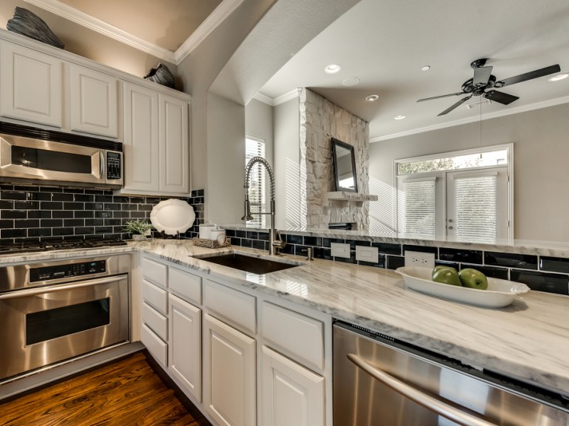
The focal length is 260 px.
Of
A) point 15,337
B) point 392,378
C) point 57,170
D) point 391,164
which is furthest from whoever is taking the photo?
point 391,164

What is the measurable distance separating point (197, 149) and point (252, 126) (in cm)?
141

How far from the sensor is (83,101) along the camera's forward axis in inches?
80.6

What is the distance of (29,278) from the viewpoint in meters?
1.57

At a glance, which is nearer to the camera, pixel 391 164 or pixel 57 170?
pixel 57 170

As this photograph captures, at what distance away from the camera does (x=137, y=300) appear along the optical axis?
6.57ft

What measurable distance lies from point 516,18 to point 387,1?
4.03ft

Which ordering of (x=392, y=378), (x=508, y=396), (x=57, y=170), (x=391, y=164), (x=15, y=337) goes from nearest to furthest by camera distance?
1. (x=508, y=396)
2. (x=392, y=378)
3. (x=15, y=337)
4. (x=57, y=170)
5. (x=391, y=164)

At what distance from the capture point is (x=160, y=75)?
2.53 m

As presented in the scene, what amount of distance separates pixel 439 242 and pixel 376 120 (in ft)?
14.4

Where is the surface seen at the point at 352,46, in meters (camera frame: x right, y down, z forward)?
(0.68, -1.69, 2.72)

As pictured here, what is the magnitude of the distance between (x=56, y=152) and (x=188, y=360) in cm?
179

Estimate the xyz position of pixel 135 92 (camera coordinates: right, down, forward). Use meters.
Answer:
(-1.36, -1.09, 2.33)

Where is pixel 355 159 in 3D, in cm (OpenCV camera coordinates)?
(120, -91, 460)

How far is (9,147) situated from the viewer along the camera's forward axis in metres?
1.68

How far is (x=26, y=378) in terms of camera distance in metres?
1.64

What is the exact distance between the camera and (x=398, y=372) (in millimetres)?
668

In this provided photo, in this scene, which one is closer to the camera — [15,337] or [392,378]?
[392,378]

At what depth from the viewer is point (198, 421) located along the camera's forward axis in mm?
1448

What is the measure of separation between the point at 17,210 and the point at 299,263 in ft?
7.44

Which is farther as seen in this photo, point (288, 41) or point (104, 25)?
point (104, 25)

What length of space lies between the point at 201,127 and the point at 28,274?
1728 millimetres

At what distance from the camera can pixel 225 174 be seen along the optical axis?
258cm
